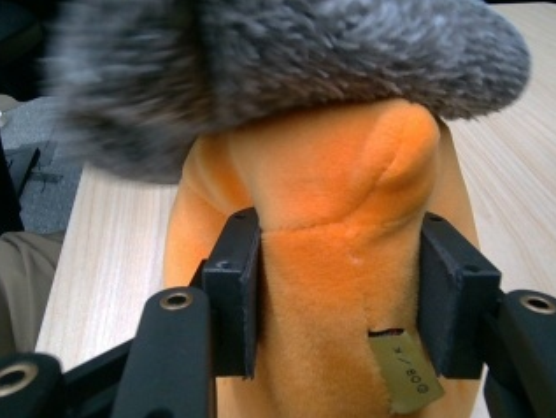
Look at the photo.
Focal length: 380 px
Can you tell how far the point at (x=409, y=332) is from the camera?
Depth: 3.2 inches.
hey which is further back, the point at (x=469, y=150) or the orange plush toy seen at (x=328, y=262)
Looks like the point at (x=469, y=150).
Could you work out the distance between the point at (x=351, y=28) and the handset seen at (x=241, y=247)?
I don't see the handset anywhere in the frame.
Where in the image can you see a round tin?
There isn't a round tin in this view.
